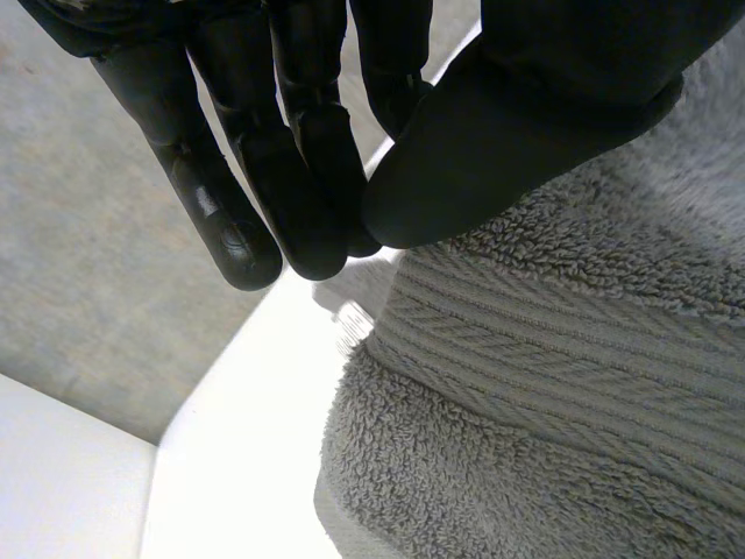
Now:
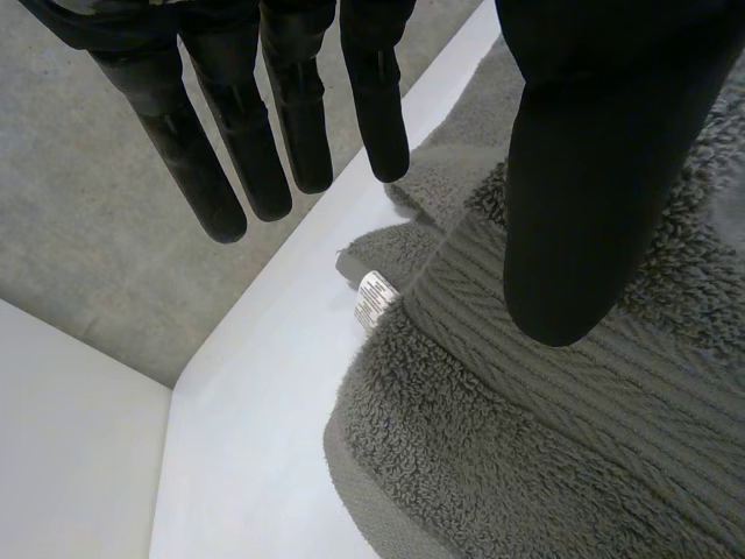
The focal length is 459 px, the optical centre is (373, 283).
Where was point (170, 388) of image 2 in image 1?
[155, 444]
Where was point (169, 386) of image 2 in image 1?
[153, 442]
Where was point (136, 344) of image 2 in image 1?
[119, 400]
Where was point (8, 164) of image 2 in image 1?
out of view
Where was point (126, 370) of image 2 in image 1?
[108, 429]
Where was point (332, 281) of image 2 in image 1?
[318, 334]
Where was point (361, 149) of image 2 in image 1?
hidden
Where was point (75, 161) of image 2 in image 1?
[52, 216]
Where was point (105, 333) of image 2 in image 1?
[86, 390]
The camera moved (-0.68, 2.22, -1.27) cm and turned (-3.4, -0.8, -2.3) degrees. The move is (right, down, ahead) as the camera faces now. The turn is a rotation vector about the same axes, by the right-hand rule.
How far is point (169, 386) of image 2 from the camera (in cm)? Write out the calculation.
Match in image 1: (153, 442)
Lens distortion: small
Without the rotation = (153, 442) rotated by (3.4, 0.8, 2.3) degrees = (159, 403)
Shift in y = 403 − 386 = 17 px
Pixels from centre = 403 − 283 = 120 px
Depth = (focal length × move down − pixels from centre × move ahead) / shift = (459 × 2.22 − 120 × (-1.27)) / 17 = (1018.98 − (-152.4)) / 17 = 1171.38 / 17 = 68.9 cm
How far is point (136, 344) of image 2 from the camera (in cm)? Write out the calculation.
Match in image 1: (119, 400)
Lens distortion: small
Without the rotation = (119, 400) rotated by (3.4, 0.8, 2.3) degrees = (127, 361)
Shift in y = 361 − 344 = 17 px
Pixels from centre = 361 − 283 = 78 px
Depth = (focal length × move down − pixels from centre × move ahead) / shift = (459 × 2.22 − 78 × (-1.27)) / 17 = (1018.98 − (-99.06)) / 17 = 1118.04 / 17 = 65.8 cm
